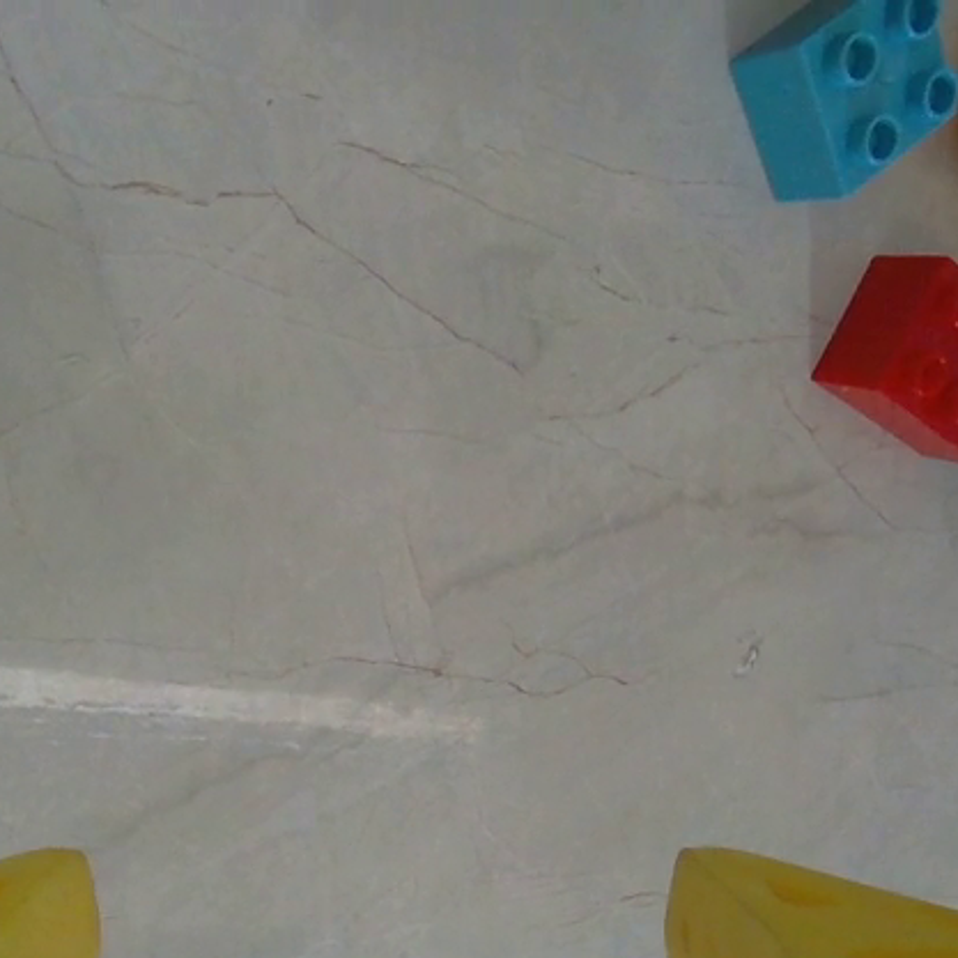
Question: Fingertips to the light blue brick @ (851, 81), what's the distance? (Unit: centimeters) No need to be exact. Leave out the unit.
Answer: 17

